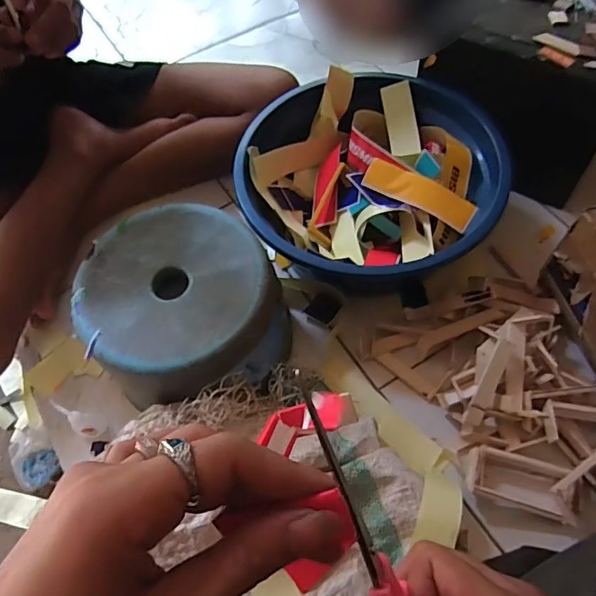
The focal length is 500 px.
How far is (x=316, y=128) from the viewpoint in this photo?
0.766m

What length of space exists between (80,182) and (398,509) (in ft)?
2.116

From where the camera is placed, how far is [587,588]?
17.61 inches

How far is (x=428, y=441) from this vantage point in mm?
611

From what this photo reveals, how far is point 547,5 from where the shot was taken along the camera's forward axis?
689 millimetres

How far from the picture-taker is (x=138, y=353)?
52.8cm

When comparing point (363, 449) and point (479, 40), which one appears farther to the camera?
point (479, 40)

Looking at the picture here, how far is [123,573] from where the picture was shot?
149 millimetres

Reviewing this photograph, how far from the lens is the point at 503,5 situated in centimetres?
69.8

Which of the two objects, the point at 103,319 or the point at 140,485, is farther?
the point at 103,319

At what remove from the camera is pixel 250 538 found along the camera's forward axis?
171 mm

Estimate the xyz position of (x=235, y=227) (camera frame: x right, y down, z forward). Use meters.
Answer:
(-0.074, -0.084, 0.599)

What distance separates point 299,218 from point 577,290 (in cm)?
38.2

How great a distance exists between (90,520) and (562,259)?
0.612 meters

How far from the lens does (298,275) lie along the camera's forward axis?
75.7cm

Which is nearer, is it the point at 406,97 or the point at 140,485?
the point at 140,485

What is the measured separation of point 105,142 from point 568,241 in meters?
0.674

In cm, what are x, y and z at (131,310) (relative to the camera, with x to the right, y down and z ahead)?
(-18.6, 1.5, 55.7)

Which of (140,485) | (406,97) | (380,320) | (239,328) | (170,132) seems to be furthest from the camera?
(170,132)

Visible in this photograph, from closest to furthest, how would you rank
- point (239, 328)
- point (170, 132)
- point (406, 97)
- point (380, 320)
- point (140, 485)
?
1. point (140, 485)
2. point (239, 328)
3. point (380, 320)
4. point (406, 97)
5. point (170, 132)

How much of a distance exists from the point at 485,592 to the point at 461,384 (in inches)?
16.49

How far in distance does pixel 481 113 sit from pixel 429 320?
285mm

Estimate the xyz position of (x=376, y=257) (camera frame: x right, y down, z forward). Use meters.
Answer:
(0.105, -0.054, 0.661)
